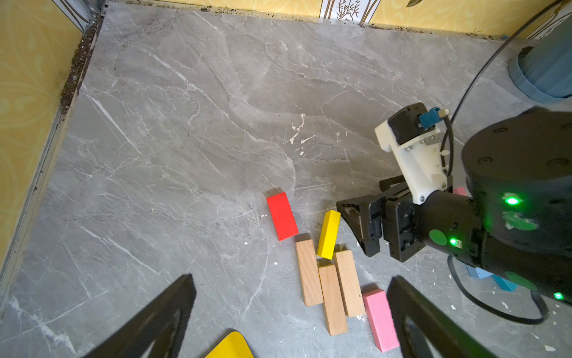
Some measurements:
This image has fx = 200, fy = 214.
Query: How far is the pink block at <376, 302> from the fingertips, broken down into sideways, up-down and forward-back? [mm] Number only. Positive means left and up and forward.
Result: -118, -176, 102
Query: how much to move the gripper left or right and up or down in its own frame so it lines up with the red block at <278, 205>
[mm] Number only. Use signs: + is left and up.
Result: 12, -82
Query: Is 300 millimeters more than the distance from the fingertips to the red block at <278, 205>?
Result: Yes.
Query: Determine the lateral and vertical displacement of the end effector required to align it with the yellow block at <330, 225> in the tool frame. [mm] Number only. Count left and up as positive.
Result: -61, -102
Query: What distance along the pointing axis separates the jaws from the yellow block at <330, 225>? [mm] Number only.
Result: 159
